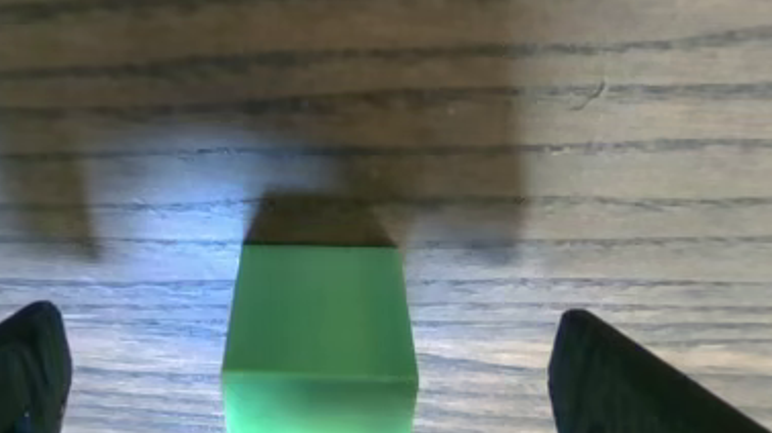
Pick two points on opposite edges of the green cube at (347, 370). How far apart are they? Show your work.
Physical span: about 2.5 cm
Edges: (223, 367), (415, 372)
Span in the image = sqrt((415 - 223)^2 + (372 - 367)^2) = 192 px
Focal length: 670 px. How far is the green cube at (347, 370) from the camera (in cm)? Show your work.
Depth = focal length * physical span / span in the image = 670 * 2.5 / 192 = 8.7 cm
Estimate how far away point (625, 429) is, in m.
0.08
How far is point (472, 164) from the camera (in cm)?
10.2
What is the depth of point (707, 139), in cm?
9.9
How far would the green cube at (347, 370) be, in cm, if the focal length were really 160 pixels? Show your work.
Depth = focal length * physical span / span in the image = 160 * 2.5 / 192 = 2.1 cm
